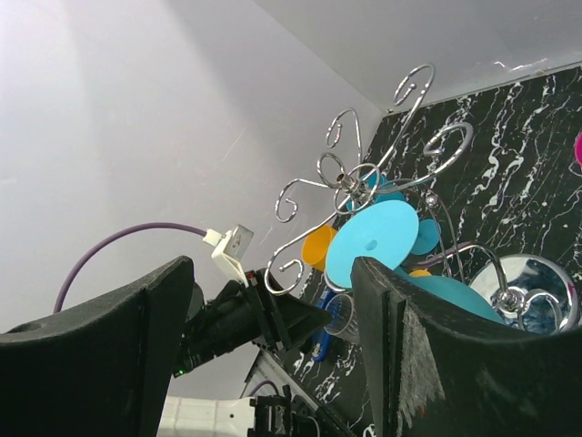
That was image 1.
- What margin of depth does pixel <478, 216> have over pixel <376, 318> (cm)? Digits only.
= 48.9
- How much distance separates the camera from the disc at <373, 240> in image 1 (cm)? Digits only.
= 25.2
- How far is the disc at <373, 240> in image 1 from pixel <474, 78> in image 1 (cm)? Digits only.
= 66.9
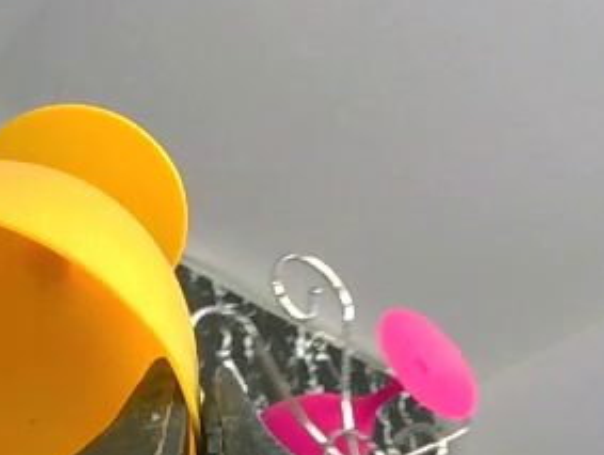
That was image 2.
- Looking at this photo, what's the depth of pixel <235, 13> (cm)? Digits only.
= 76.6
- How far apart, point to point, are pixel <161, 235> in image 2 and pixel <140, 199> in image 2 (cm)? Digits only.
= 1.3
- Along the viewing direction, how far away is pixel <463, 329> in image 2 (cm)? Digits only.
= 113.3
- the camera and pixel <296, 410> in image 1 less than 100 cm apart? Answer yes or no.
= Yes.
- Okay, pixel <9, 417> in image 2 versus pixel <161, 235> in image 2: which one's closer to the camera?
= pixel <9, 417> in image 2
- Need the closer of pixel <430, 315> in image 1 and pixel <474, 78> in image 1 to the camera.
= pixel <430, 315> in image 1
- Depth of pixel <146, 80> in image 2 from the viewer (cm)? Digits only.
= 80.3
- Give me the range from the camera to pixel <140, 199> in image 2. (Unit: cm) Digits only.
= 26.3
